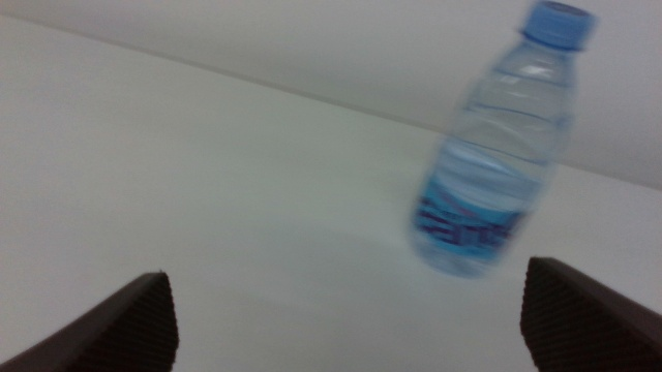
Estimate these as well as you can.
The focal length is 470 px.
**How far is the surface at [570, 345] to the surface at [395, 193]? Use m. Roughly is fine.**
About 0.29 meters apart.

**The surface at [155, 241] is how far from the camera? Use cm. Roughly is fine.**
The camera is 29 centimeters from the surface at [155, 241].

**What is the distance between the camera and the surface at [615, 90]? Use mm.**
470 millimeters, roughly.

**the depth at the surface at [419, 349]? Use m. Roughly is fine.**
I'd say 0.26 meters.

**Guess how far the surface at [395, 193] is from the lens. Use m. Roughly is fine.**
The depth is 0.39 meters.

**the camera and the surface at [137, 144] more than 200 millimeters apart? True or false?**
True

